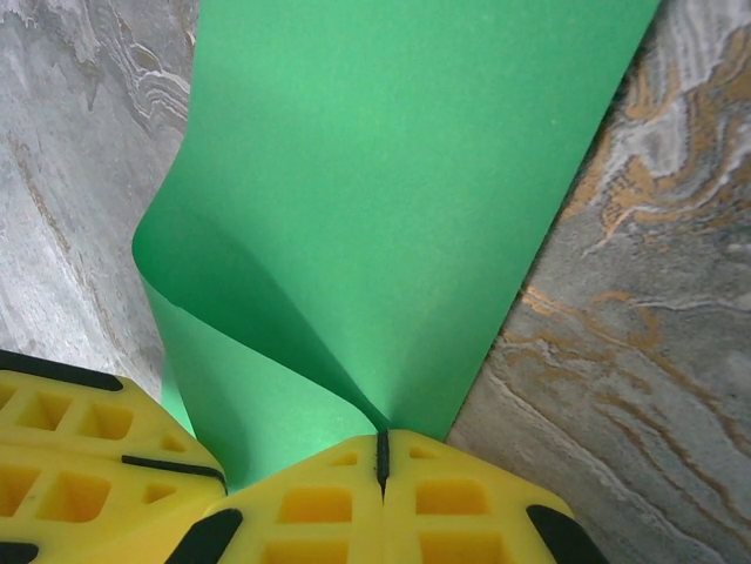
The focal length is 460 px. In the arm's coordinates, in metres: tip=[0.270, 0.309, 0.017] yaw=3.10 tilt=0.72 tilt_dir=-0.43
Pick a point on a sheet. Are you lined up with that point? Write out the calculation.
Sheet: at (399, 176)
Spot straight below the gripper: (393, 448)
Error right in the picture ≈ 0.004 m
Error up in the picture ≈ 0.055 m
Picture right, in the arm's axes = (cos(yaw), sin(yaw)) = (cos(3.10), sin(3.10)) = (-0.999, 0.042)
Picture up, in the arm's axes = (-sin(yaw), cos(yaw)) = (-0.042, -0.999)
Move = error right * picture right + error up * picture up = 0.004 * (-0.999, 0.042) + 0.055 * (-0.042, -0.999) = (-0.006, -0.055) m
Goal = tip + move = (0.270, 0.309) + (-0.006, -0.055) = (0.264, 0.254) m
Length of the move = sqrt((-0.006)^2 + (-0.055)^2) = 0.055 m
Lined up (within 0.02 m)? 0.055 >= 0.02, so no
